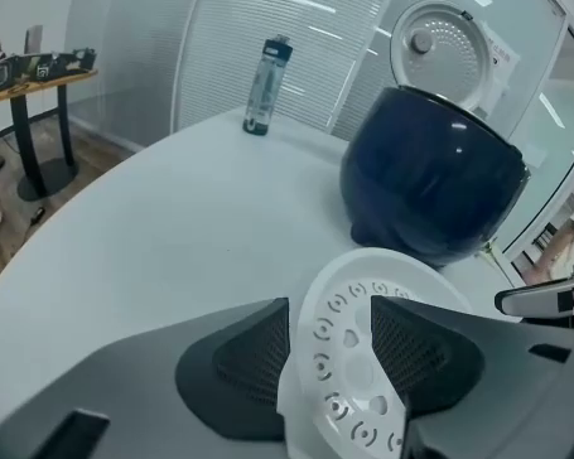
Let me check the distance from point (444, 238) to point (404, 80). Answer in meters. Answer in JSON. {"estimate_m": 0.330}
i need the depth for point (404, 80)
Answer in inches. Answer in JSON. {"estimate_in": 10.3}
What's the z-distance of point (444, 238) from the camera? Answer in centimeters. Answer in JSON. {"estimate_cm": 17.8}
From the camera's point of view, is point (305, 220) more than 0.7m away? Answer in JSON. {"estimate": false}
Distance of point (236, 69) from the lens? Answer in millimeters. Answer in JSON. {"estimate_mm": 914}
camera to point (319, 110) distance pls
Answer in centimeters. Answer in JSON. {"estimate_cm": 92.9}
